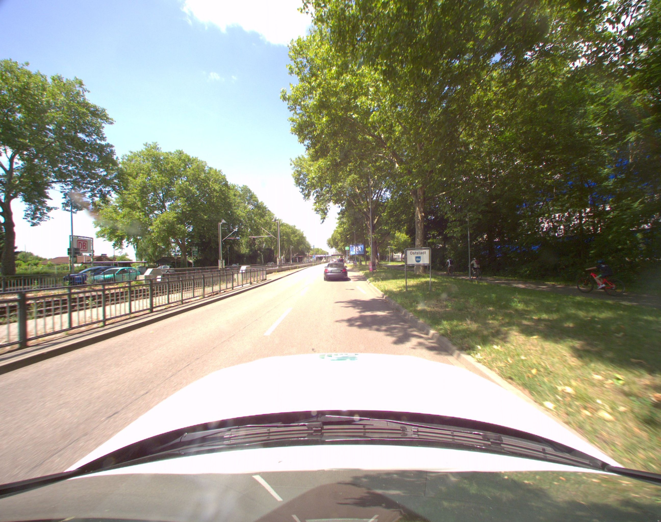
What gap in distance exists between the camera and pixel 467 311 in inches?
237

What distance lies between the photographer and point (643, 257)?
12.9 meters

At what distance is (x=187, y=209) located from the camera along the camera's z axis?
40160 millimetres

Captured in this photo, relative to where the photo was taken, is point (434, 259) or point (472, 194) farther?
point (434, 259)

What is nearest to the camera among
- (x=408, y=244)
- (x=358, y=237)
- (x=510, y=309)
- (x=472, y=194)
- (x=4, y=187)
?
(x=510, y=309)

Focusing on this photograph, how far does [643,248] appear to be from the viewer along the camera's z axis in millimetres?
12732

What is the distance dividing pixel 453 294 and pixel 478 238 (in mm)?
24370

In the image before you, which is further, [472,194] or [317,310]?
[472,194]

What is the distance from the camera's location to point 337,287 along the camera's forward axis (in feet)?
47.7

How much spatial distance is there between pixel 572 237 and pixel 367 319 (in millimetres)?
19657

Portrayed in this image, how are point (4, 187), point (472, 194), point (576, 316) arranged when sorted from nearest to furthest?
point (576, 316) → point (472, 194) → point (4, 187)

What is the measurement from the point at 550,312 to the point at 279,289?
11.7 m

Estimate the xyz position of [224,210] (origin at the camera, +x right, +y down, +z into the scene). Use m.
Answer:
(-24.82, -10.78, 55.38)

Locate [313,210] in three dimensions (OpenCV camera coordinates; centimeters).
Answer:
(-290, -632, 3243)

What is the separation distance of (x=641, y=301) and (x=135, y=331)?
52.4ft

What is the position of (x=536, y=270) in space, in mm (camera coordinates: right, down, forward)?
(15442, 789, 18915)

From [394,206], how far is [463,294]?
1985 cm

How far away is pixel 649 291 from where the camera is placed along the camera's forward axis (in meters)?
11.2

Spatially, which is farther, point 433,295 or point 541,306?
point 433,295

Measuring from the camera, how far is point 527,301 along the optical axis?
23.0 ft

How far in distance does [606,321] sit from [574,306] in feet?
7.41

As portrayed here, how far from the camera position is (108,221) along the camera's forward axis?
125 feet

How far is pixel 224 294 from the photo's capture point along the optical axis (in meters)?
11.4
